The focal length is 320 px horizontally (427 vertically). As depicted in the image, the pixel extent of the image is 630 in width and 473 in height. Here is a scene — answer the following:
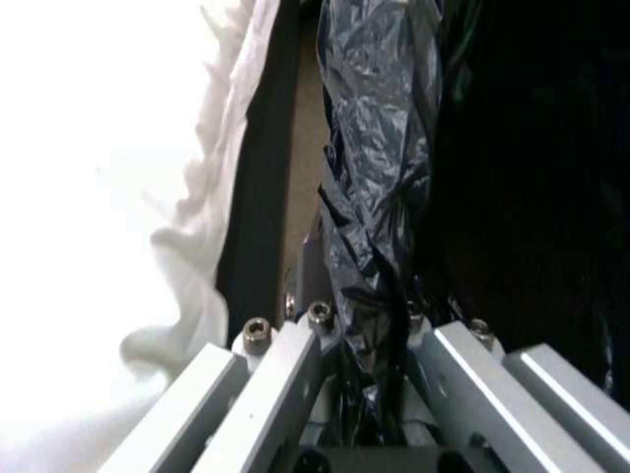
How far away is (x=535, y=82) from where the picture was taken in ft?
0.55

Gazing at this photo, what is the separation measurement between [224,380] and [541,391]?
0.07 m

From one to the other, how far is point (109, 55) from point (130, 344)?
0.15 metres

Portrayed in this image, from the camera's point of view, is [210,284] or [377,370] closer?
[377,370]

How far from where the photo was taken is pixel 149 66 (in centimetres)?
24.7

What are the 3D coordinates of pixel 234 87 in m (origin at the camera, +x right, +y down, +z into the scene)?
(-0.088, -0.125, 0.364)

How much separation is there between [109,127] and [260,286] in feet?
0.80

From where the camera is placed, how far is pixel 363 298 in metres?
0.09

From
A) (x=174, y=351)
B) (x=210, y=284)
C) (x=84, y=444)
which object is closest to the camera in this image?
(x=84, y=444)

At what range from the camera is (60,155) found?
17.0 cm

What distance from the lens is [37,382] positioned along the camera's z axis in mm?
132

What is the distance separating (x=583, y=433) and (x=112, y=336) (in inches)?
7.15

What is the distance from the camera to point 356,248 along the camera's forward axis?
0.298 ft

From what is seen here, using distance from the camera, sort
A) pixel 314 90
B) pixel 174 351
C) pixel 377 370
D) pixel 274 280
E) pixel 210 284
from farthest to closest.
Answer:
pixel 314 90 → pixel 274 280 → pixel 210 284 → pixel 174 351 → pixel 377 370

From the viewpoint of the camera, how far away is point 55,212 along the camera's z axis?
0.16 metres

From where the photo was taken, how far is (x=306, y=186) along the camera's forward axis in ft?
2.62

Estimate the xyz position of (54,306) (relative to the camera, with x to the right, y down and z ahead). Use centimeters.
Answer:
(-11.6, 2.5, 14.4)

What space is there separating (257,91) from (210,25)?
0.16 metres

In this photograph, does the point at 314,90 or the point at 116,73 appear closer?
the point at 116,73

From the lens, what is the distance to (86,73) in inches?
7.92

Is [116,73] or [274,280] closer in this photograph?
[116,73]

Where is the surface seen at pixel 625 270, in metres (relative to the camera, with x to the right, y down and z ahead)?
(0.174, 0.016, 0.177)

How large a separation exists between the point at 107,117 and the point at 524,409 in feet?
0.77
